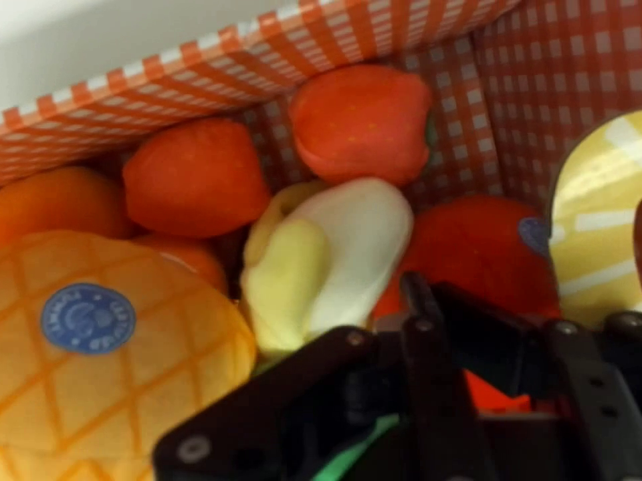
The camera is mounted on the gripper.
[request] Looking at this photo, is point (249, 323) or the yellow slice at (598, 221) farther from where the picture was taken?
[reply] Point (249, 323), it's more distant.
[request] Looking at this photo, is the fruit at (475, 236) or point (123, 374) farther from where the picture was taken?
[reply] The fruit at (475, 236), it's more distant.
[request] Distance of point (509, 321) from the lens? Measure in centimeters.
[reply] About 12.6 cm from the camera.
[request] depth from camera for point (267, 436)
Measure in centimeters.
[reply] Somewhere near 9.0 cm.
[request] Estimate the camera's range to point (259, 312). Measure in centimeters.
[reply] That's 16.8 cm.
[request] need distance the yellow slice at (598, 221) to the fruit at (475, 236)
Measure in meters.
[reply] It's about 0.058 m.
